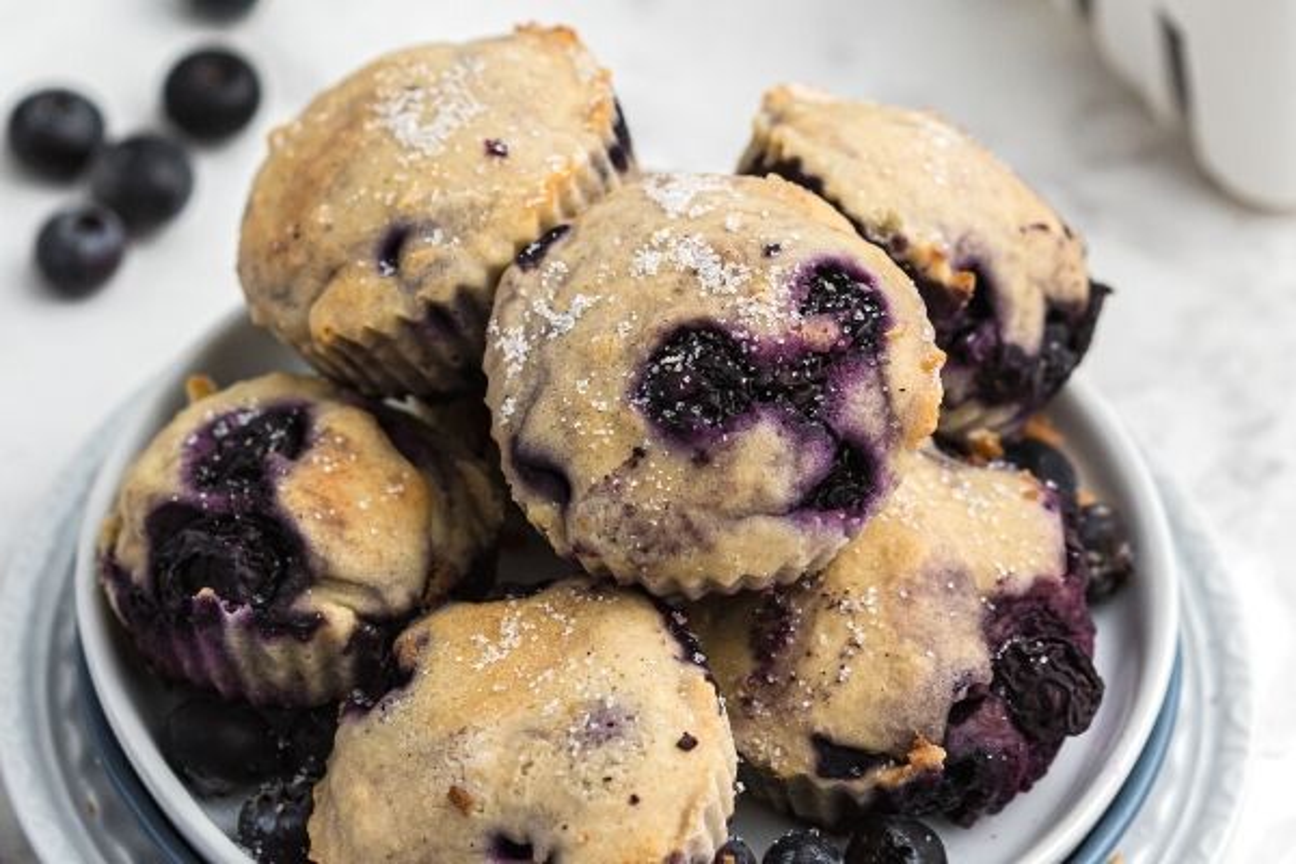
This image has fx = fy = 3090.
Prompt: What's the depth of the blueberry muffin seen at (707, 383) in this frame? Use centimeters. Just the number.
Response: 42.9

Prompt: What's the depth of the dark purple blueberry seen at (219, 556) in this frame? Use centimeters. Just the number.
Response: 44.8

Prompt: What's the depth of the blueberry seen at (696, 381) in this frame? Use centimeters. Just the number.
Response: 42.9

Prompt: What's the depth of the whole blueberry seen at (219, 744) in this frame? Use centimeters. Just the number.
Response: 45.8

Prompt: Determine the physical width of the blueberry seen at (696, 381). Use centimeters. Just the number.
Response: 1.6

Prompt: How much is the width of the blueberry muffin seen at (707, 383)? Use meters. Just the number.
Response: 0.063

